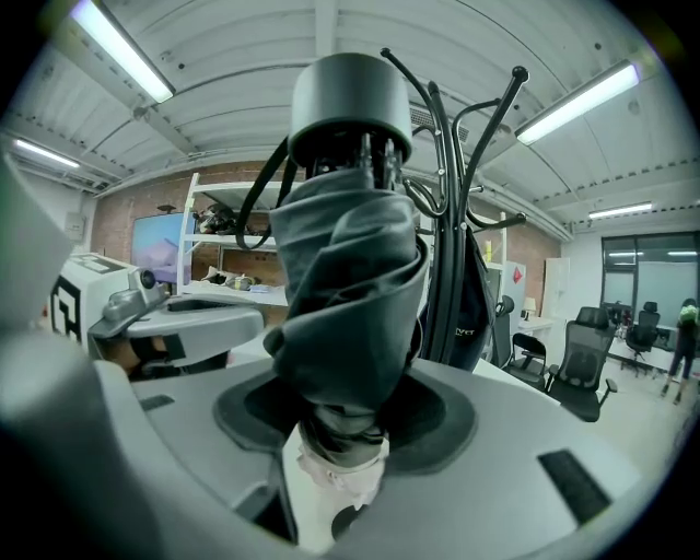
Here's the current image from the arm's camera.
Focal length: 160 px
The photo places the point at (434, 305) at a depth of 10.5 in.
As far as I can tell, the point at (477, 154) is 6.9 in from the camera.
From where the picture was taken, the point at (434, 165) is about 61.8 in away.
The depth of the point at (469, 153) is 59.6 in.
